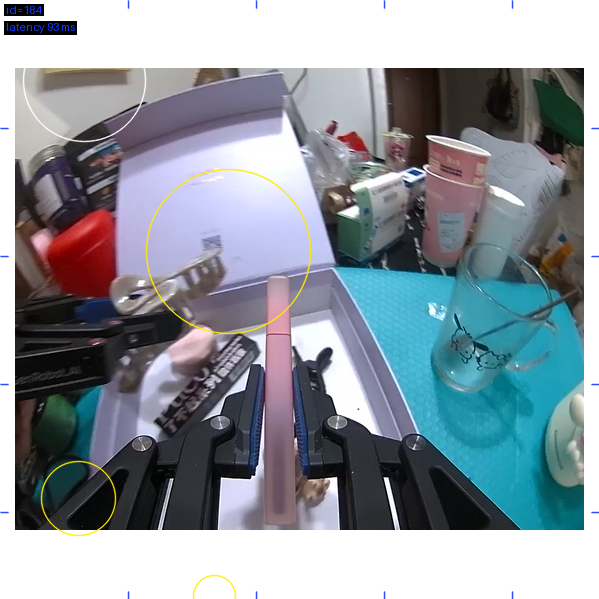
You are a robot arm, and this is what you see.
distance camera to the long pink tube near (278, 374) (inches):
4.5
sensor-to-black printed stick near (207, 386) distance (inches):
7.8
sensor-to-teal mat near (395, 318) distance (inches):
10.3
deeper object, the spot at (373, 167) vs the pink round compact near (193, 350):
spot at (373, 167)
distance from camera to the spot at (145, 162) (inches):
9.4
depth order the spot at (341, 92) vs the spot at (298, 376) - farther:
spot at (341, 92)
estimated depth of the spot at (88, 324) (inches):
3.7
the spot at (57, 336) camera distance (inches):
3.1
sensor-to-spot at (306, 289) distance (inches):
10.0
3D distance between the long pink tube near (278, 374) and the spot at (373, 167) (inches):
16.2
